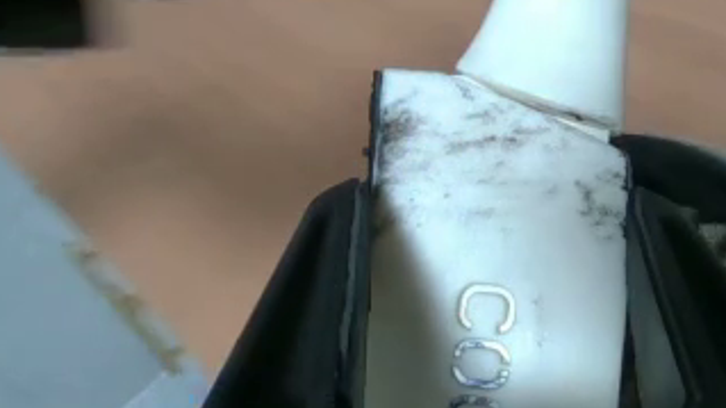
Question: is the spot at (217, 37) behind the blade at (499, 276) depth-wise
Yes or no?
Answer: Yes

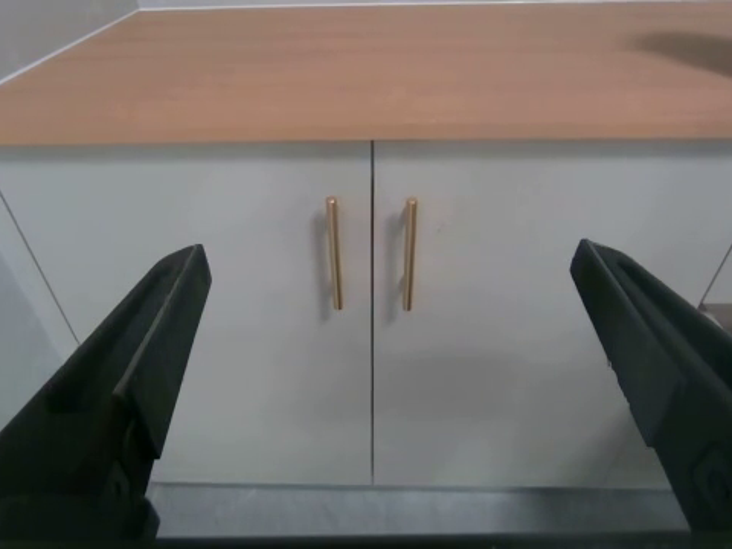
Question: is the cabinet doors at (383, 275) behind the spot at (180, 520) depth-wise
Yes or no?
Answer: No

